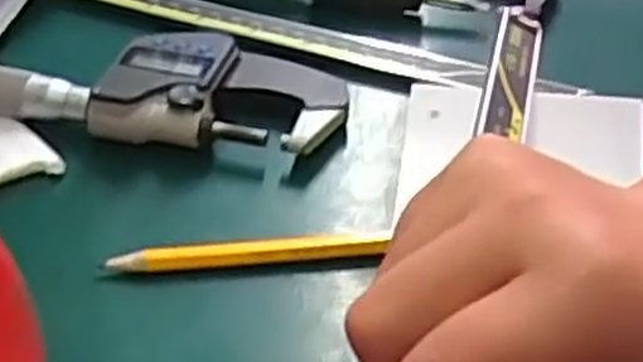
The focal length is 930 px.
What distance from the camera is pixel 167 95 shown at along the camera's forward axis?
34.6cm

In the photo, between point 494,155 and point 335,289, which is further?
point 335,289

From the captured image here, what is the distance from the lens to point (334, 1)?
42.1cm

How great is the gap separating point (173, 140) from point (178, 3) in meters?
0.086

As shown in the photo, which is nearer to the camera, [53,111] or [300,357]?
[300,357]

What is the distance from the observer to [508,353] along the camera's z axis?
18.4 centimetres

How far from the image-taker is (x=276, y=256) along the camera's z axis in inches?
12.57

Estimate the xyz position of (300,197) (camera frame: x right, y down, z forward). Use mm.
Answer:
(-8, 6, 350)

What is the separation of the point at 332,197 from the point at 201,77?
0.067 m

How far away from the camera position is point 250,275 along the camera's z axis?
320mm

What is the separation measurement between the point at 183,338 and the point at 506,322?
0.504 ft

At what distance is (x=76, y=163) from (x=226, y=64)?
6.9 centimetres

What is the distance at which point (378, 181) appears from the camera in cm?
35.0

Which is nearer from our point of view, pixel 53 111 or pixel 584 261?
pixel 584 261

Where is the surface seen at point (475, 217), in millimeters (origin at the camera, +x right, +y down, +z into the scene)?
(34, 8, 204)

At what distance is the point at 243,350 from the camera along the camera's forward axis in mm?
311

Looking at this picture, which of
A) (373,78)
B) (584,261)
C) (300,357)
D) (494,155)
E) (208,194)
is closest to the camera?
(584,261)

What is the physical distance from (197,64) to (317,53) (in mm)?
56

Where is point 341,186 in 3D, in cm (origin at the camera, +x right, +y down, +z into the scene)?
(0.7, 0.2, 34.9)

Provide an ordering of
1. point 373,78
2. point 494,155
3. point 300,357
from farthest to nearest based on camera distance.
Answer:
point 373,78 → point 300,357 → point 494,155

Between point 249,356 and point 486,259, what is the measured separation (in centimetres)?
13.4

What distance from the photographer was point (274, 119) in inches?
14.58

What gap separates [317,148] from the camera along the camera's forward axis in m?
0.355
